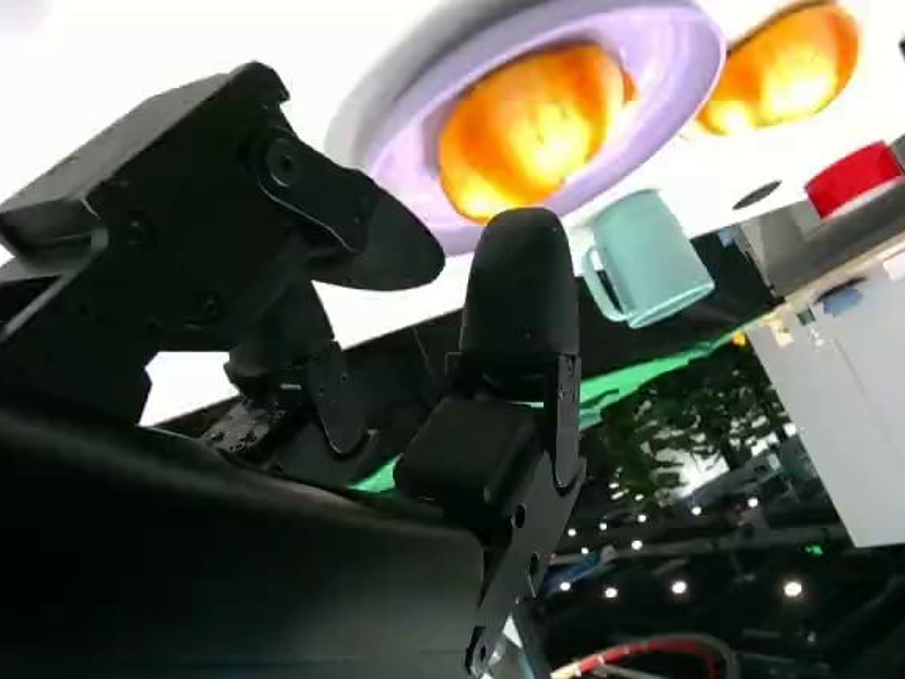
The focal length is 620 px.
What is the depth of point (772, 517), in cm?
416.2
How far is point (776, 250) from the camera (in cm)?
213.8
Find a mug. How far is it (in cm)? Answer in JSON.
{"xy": [651, 260], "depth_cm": 49.5}
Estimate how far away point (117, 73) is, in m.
0.19
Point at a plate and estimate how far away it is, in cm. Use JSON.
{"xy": [684, 57], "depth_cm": 30.2}
